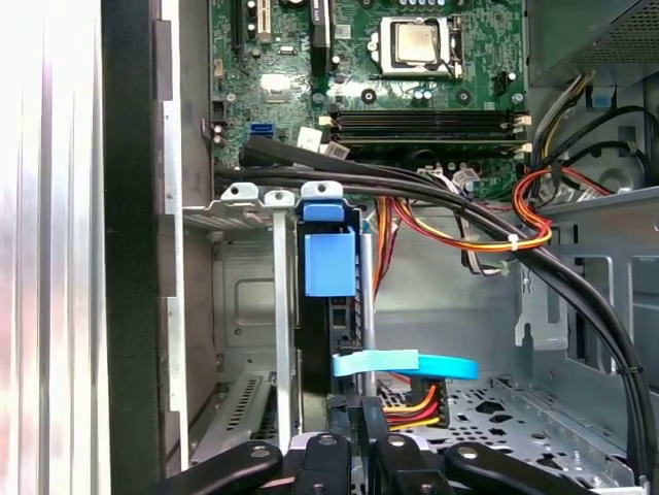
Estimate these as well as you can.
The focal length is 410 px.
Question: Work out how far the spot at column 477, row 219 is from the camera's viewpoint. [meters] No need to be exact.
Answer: That's 0.25 meters.

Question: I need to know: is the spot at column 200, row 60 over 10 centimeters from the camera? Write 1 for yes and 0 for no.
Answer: 1

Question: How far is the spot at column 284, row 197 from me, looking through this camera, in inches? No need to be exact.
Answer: Roughly 7 inches from the viewpoint.

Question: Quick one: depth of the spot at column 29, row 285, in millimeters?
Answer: Close to 316 millimeters.

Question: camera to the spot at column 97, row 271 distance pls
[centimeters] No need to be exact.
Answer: The camera is 32 centimeters from the spot at column 97, row 271.

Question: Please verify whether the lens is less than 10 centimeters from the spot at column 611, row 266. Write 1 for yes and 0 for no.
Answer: 0

